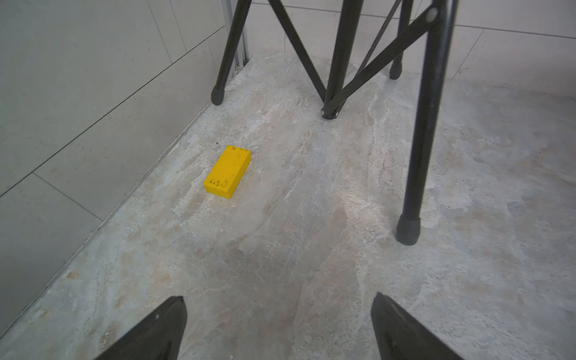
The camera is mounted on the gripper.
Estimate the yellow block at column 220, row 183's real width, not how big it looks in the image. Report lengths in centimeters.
3.4
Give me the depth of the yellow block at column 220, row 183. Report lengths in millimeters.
216
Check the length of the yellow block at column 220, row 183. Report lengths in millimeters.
60
